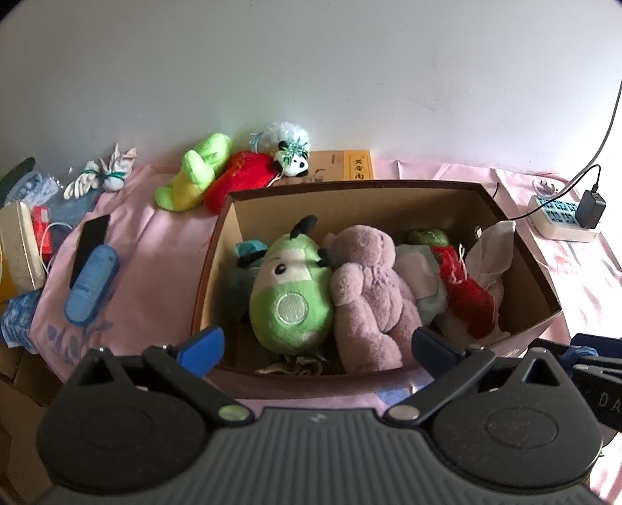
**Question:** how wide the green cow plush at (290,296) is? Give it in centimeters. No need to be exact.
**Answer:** I'd say 6 centimeters.

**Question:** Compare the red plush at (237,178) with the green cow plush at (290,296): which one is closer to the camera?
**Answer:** The green cow plush sits closer.

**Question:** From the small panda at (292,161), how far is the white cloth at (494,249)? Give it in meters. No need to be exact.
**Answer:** Estimated: 0.36 meters.

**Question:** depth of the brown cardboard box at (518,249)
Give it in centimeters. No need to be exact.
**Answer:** That's 26 centimeters.

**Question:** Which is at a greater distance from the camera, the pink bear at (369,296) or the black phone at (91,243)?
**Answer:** It would be the black phone.

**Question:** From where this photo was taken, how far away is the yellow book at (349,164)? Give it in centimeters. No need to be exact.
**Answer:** It's 53 centimeters away.

